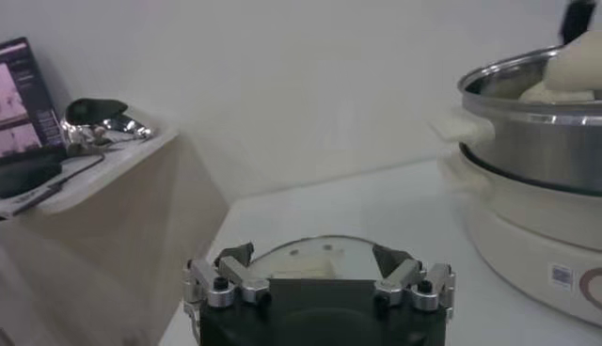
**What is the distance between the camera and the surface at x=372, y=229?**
52 centimetres.

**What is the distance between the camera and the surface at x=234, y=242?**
59 centimetres.

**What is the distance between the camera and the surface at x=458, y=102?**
63 centimetres.

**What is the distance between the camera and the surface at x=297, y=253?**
48 centimetres.

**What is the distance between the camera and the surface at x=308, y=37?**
60 centimetres.

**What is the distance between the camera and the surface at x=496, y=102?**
27 centimetres.

